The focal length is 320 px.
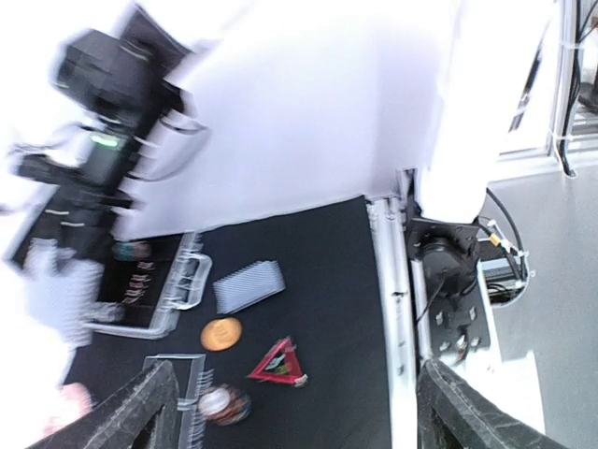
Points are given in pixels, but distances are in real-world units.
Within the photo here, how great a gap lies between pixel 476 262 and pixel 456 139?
146 mm

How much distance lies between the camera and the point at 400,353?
1.093 ft

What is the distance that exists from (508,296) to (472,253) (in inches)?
4.63

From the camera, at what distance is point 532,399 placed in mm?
229

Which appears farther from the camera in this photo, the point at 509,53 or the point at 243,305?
the point at 243,305

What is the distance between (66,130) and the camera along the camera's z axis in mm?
509

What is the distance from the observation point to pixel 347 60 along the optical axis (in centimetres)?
39.6

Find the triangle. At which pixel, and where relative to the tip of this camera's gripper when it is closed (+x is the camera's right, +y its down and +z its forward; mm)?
[277, 363], offset (-24, 123, 270)

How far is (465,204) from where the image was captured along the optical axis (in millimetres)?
229

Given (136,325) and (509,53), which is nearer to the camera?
(509,53)

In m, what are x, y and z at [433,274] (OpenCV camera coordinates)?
(0.128, 0.051, 0.278)

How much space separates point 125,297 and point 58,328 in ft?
0.989

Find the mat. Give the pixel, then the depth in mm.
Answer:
(326, 252), 459 mm

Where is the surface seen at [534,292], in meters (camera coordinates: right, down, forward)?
(0.286, 0.086, 0.302)

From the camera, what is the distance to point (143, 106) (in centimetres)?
23.1

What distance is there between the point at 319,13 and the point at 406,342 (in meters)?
0.423

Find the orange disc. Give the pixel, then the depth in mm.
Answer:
(221,333), 419 mm

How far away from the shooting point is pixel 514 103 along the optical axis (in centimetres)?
15.7

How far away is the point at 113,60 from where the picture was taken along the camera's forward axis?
20.3 cm

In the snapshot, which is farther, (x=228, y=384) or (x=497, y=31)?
(x=228, y=384)
